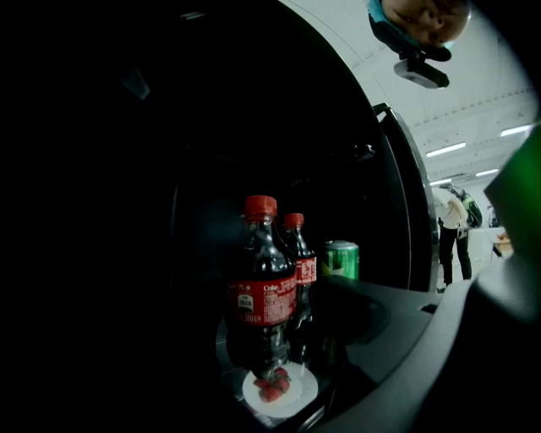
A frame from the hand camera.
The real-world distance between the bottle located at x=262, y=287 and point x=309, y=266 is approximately 9 cm.
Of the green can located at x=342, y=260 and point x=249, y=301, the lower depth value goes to point x=249, y=301.
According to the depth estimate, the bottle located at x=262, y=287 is 8 cm from the camera.
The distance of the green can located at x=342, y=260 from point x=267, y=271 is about 14 cm.
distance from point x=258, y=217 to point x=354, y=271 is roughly 17 cm
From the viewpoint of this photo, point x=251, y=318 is 7 cm away.
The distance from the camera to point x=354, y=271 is 16 cm.
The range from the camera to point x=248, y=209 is 10 cm.
